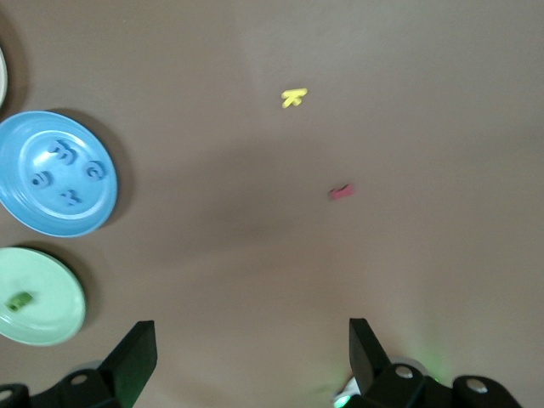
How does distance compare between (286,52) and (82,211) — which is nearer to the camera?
(286,52)

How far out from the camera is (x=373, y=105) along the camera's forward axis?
0.477 metres

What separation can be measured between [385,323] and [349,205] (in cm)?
24.4

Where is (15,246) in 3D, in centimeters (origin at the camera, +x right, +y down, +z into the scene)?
(-45.4, 7.2, 57.3)

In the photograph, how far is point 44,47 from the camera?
1.526 ft

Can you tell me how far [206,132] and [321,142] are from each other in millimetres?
175

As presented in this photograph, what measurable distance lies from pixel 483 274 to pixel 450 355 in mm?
180

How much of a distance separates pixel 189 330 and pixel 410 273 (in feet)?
1.373

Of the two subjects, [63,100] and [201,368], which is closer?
[63,100]

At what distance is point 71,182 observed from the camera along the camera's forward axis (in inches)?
20.62

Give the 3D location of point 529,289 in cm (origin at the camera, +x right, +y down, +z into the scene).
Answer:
(44.8, 14.7, 57.0)

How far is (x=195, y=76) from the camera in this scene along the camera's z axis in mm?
472

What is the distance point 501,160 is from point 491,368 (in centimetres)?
41.2

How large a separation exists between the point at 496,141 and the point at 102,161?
601 millimetres

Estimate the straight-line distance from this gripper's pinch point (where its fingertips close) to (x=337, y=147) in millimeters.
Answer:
382

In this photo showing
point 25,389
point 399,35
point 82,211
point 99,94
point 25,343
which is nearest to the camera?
point 25,389

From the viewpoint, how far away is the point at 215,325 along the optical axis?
2.018ft

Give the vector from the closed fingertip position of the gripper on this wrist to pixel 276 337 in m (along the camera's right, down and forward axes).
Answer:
(0.016, 0.189, 0.455)

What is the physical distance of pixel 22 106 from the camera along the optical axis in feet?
1.617

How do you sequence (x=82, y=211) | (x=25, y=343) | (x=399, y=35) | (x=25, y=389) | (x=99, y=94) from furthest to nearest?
(x=25, y=343), (x=82, y=211), (x=99, y=94), (x=399, y=35), (x=25, y=389)

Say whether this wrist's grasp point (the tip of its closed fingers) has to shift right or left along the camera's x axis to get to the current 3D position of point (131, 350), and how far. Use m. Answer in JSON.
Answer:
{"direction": "left", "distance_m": 0.043}

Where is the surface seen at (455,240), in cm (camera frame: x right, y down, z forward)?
(30.2, 5.9, 54.4)

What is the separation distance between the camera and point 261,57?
1.512ft

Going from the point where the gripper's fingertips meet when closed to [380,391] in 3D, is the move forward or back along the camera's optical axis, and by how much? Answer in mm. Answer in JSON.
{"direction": "back", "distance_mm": 69}

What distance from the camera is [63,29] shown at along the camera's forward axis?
457 millimetres

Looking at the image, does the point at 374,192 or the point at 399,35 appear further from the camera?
the point at 374,192

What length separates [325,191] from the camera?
52.3 centimetres
